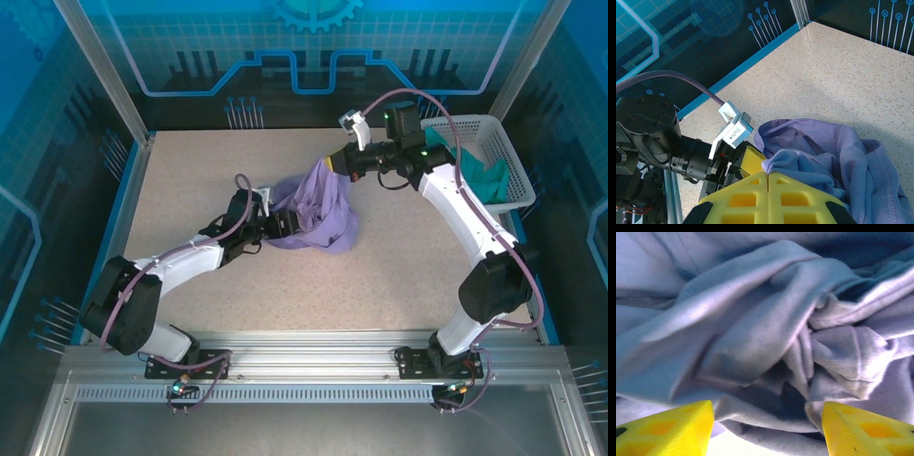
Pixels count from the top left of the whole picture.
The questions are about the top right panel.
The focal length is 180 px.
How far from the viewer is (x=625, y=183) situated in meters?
0.42

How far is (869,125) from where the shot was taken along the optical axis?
393mm

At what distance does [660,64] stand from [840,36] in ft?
2.02

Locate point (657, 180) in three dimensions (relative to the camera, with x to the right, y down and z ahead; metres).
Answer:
(-0.319, 0.196, 0.530)

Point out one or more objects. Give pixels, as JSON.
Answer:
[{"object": "shirt", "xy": [839, 149]}]

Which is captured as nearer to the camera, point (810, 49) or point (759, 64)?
point (810, 49)

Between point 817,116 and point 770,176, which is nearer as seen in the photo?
point 770,176

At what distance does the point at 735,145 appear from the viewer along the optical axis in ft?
0.85

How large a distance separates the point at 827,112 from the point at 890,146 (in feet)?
0.49

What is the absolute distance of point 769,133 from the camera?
0.42 m

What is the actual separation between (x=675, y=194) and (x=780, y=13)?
2.372ft

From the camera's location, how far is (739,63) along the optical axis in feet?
2.50

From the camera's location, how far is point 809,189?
0.07 meters

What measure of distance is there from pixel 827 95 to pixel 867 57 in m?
0.16

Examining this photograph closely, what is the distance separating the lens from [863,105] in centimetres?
42.5

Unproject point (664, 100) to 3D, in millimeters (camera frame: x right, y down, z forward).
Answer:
(-127, -17, 227)

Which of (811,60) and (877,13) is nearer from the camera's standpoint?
(877,13)

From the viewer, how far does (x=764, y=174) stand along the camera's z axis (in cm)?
8.6
